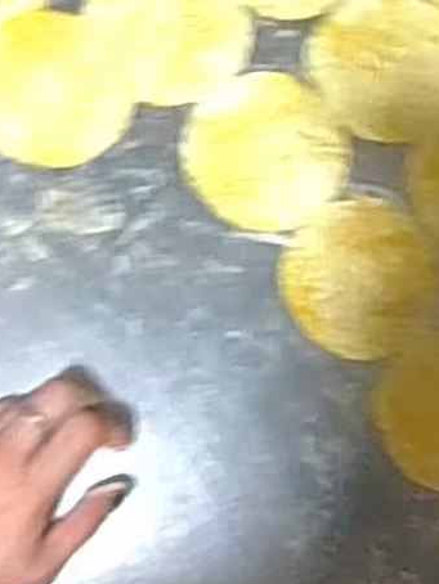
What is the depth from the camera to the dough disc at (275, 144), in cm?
54.2
